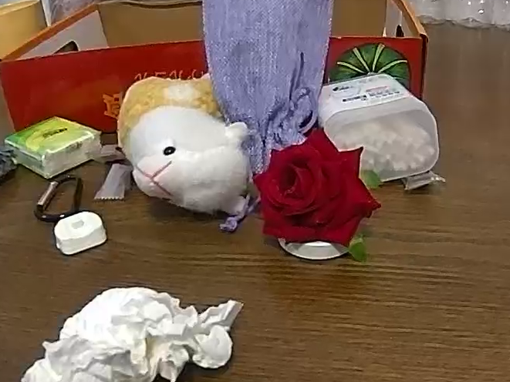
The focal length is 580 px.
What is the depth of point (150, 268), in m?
0.293
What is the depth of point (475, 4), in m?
0.658
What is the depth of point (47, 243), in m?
0.323
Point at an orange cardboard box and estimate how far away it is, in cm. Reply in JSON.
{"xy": [74, 71], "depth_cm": 41.4}
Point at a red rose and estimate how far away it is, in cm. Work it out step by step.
Location: (314, 196)
Endpoints: (261, 210), (360, 178)
Apparent size = sqrt((360 - 261)^2 + (210 - 178)^2) = 104 px
Physical size ≈ 5.1 cm
Distance from the camera = focal length * physical size / apparent size = 580 * 5.1 / 104 = 28.4 cm
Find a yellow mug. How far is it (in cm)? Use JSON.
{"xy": [1, 29], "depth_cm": 67.2}
